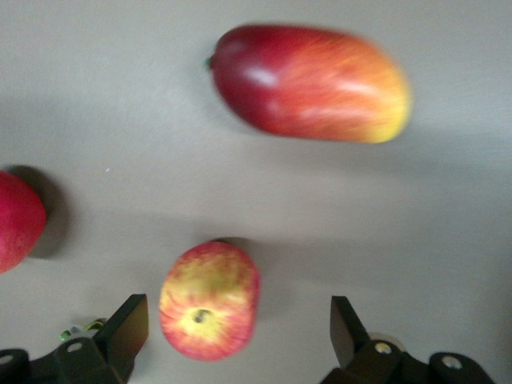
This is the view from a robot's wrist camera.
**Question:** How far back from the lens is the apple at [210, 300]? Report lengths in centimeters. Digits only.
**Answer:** 19.2

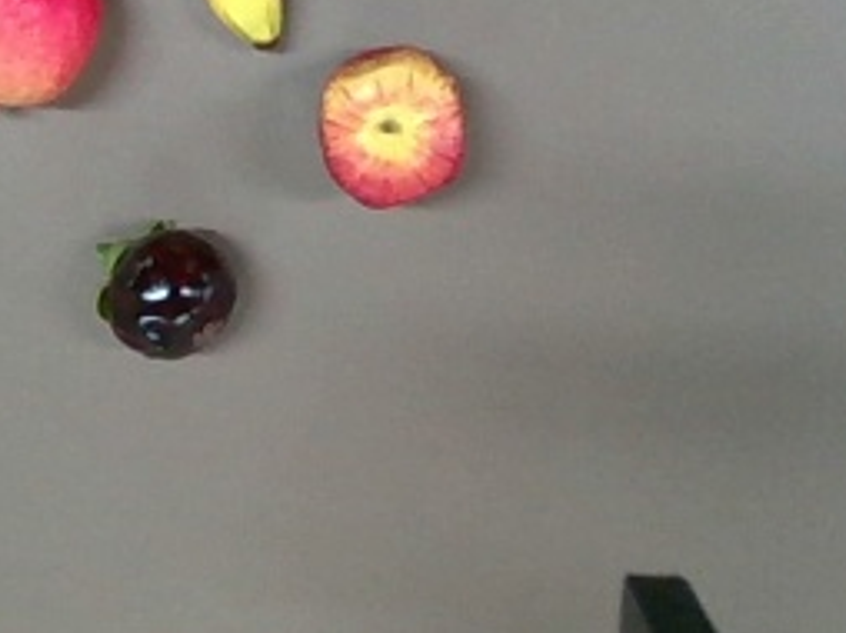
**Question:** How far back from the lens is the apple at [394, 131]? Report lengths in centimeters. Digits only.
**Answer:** 55.8

